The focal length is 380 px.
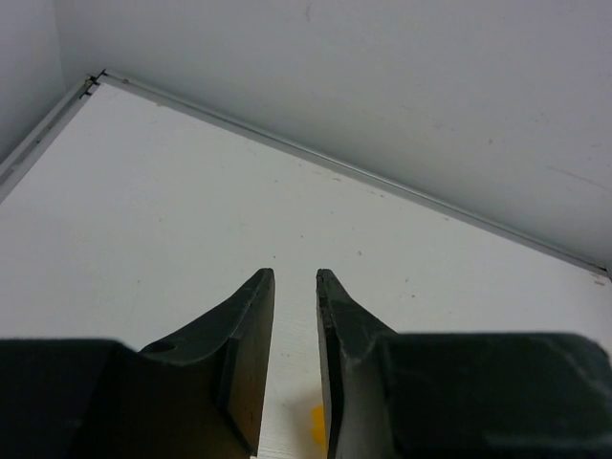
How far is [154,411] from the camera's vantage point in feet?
0.152

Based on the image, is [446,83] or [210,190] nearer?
[210,190]

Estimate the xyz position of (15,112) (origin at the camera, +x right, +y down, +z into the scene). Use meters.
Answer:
(-0.427, -0.178, 0.538)

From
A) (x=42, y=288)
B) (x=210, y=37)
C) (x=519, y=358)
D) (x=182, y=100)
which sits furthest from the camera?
(x=182, y=100)

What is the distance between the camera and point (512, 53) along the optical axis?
536 mm

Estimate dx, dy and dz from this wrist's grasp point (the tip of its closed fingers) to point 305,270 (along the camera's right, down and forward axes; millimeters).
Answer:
(2, 33, 371)

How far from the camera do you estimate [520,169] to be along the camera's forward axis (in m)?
0.682

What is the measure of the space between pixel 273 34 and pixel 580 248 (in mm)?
772

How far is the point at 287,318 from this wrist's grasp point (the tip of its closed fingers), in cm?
33.2

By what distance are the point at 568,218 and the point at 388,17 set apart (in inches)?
21.56

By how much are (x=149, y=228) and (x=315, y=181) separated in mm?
276

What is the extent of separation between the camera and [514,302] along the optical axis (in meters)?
0.634

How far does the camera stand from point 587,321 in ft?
2.210

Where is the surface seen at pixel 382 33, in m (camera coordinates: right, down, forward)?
(0.109, -0.294, 0.543)

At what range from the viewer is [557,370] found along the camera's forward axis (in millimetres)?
32

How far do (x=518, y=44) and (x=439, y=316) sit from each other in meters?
0.409

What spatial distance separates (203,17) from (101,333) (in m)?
0.467

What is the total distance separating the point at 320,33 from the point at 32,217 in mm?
457

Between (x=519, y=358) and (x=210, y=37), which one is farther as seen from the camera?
(x=210, y=37)

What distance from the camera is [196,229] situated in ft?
1.623

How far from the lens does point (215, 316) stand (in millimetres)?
95

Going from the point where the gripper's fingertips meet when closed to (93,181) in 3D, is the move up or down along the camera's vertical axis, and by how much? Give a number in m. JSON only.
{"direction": "up", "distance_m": 0.086}

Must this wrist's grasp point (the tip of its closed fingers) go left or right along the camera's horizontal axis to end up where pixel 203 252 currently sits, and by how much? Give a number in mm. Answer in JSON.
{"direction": "left", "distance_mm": 129}

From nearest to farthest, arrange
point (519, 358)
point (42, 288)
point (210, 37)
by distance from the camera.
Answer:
point (519, 358) → point (42, 288) → point (210, 37)

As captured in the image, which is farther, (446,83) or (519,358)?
(446,83)

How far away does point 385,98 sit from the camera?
24.19 inches

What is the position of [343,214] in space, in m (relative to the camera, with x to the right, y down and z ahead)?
(0.057, -0.033, 0.608)
